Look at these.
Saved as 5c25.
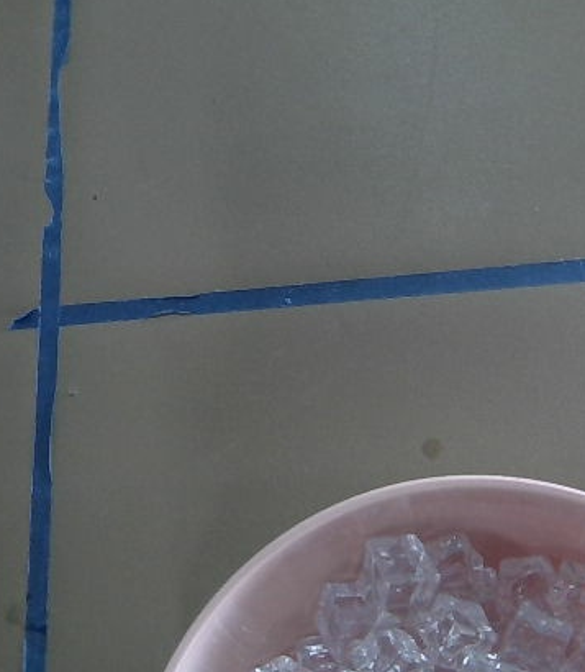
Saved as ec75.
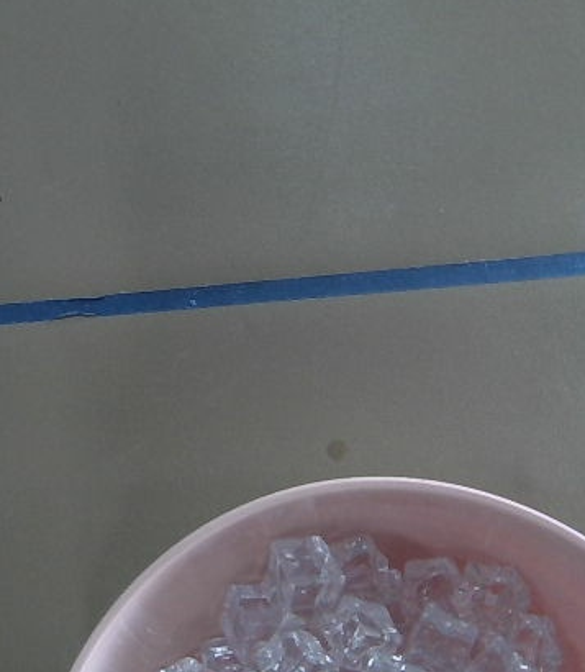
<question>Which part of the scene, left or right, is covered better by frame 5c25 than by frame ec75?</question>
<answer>left</answer>
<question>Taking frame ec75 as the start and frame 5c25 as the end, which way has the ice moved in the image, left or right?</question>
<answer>right</answer>
